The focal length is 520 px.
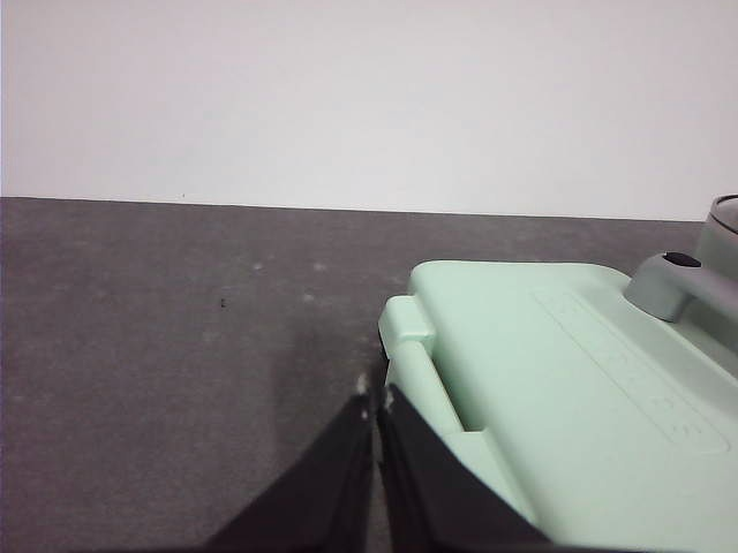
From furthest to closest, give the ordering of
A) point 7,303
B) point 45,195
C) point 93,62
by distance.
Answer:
1. point 45,195
2. point 93,62
3. point 7,303

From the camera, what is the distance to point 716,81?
74.4 cm

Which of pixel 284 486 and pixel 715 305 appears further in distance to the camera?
pixel 715 305

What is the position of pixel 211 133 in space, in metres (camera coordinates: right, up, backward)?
(-0.206, 0.179, -0.653)

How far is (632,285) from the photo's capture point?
335 millimetres

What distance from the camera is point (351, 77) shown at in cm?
65.5

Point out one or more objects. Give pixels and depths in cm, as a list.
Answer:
- flat griddle lid [577, 393]: 24.0 cm

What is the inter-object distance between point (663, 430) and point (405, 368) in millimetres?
121

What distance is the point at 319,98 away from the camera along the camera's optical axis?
659mm

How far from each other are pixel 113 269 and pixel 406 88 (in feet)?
1.345

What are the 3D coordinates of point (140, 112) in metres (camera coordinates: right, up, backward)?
(-0.283, 0.197, -0.627)

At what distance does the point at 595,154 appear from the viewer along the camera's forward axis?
2.517 ft

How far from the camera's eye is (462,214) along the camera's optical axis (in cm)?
75.7

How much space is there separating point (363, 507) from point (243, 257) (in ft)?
1.563

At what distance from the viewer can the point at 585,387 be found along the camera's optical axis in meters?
0.245

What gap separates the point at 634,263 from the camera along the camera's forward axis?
0.641 metres

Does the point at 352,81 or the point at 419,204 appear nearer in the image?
the point at 352,81

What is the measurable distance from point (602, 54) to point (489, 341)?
23.15 inches
